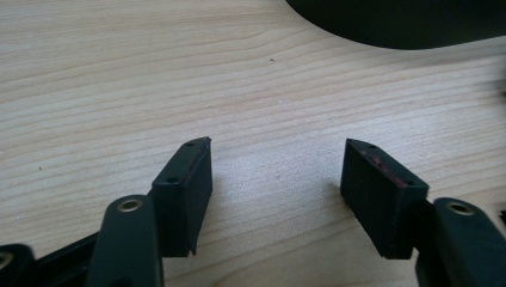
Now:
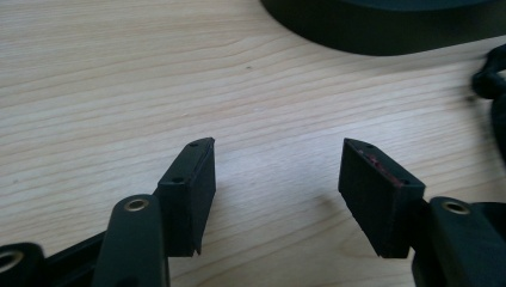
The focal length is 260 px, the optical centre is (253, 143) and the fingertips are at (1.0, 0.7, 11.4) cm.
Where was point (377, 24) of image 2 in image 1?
[407, 15]
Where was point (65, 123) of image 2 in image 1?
[87, 113]
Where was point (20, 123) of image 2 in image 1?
[45, 112]
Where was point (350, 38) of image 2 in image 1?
[377, 31]
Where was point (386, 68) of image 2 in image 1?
[415, 62]
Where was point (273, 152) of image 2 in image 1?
[299, 145]
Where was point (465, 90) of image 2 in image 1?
[502, 85]
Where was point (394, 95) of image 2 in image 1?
[424, 89]
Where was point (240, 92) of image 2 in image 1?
[263, 84]
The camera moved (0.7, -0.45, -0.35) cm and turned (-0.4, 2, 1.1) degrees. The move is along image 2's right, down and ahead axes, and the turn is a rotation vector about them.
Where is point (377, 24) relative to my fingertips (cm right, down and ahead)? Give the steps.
In image 1: (407, 15)
Lens distortion: small
Without the rotation = (407, 15) rotated by (0.4, -2, -1.1) degrees = (393, 12)
Disparity in x = 393 - 377 = 16 px
Pixels from centre = 393 - 253 = 140 px
Depth = (focal length * move right - pixels from centre * move ahead) / disparity = (260 * 0.7 - 140 * (-0.35)) / 16 = (182 - (-49)) / 16 = 231 / 16 = 14.4 cm
Right of the camera: about 7.0 cm
Down from the camera: about -6.7 cm
From the fingertips = (right, down, depth) - fingertips = (7.0, -6.7, 14.4) - (1.0, 0.7, 11.4) = (6.0, -7.4, 3.0) cm
Would the fingertips close on that exact spot? no
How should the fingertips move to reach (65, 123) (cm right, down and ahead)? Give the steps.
In image 1: (87, 113)
Lens distortion: small
Without the rotation = (87, 113) rotated by (0.4, -2, -1.1) degrees = (73, 114)
Disparity in y = 114 - 123 = -9 px, too small to triangulate
Depth: about 12.7 cm
Right of the camera = (x - centre x) * depth / focal length = (65 - 253) * 12.7 / 260 = -9.2 cm
Down from the camera = (y - centre y) * depth / focal length = (123 - 143) * 12.7 / 260 = -1.0 cm
From the fingertips = (right, down, depth) - fingertips = (-9.2, -1.0, 12.7) - (1.0, 0.7, 11.4) = (-10.2, -1.7, 1.3) cm
Would the fingertips close on that exact spot? no
